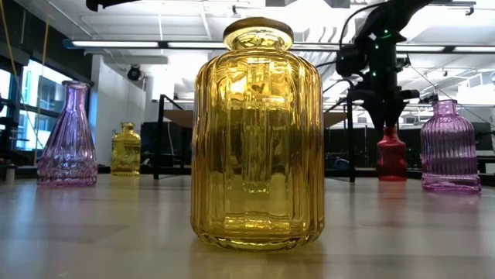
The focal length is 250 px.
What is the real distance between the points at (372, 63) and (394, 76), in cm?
5.5
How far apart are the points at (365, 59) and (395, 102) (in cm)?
12.5
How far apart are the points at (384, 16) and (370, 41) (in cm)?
6.0
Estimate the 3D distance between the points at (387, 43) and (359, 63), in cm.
6.9
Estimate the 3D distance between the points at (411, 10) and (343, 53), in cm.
15.6
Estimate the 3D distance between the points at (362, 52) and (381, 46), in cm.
5.0
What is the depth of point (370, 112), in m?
0.589
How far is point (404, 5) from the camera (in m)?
0.538
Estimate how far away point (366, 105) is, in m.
0.575
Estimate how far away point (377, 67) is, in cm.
56.8
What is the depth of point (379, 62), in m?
0.565
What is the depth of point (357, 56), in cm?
60.1
